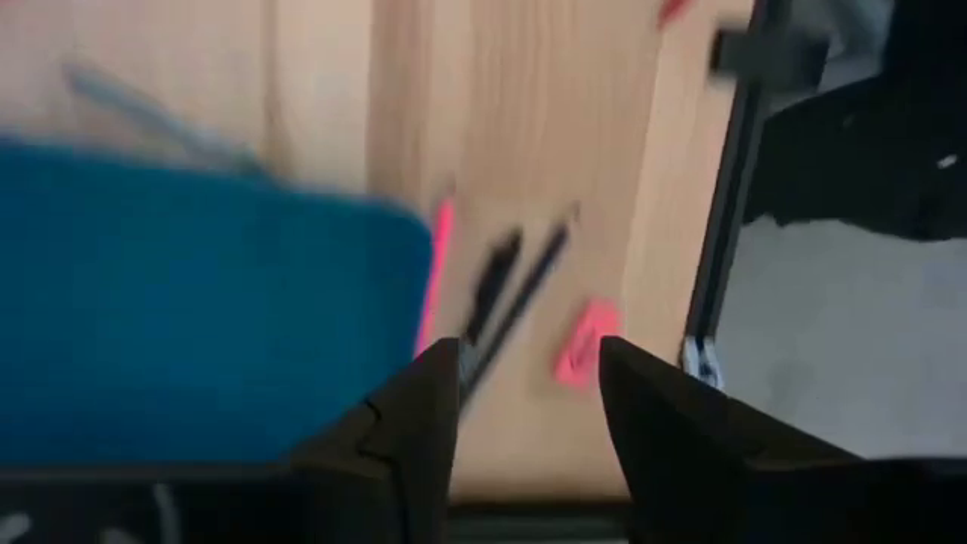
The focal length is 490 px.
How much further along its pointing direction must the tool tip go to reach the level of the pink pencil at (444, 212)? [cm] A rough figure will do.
15 cm
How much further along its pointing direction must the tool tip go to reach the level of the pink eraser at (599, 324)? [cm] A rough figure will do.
16 cm
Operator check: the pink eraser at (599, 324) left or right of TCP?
right
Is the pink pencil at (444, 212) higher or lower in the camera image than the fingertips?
higher
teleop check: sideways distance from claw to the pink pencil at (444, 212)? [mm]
left: 32 mm
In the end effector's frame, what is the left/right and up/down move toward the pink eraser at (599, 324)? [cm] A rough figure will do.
right: 5 cm and down: 7 cm
